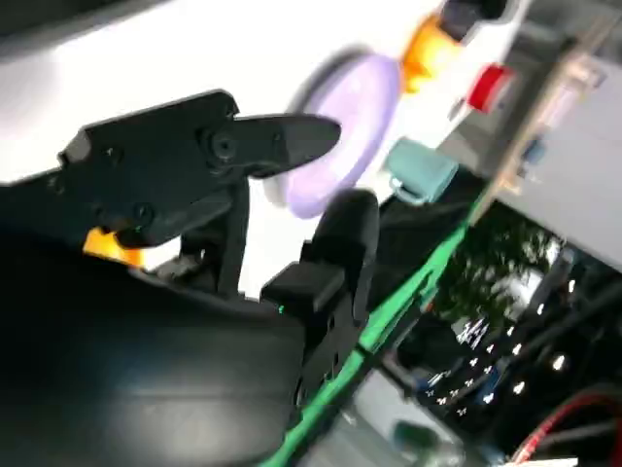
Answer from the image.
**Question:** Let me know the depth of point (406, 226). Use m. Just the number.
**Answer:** 1.180

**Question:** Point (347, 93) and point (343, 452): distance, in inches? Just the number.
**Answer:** 93.3

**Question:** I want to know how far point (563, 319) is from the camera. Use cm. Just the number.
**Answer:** 425.5

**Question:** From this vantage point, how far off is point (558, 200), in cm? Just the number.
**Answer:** 239.3

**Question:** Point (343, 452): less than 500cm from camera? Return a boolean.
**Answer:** true

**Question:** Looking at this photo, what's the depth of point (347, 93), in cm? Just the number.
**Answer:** 39.1

